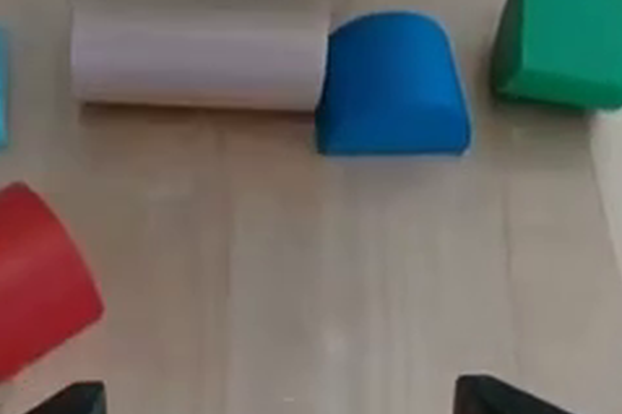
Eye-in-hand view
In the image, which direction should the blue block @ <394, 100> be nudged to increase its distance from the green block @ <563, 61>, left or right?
left
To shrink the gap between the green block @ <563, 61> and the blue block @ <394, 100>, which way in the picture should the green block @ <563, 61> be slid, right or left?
left
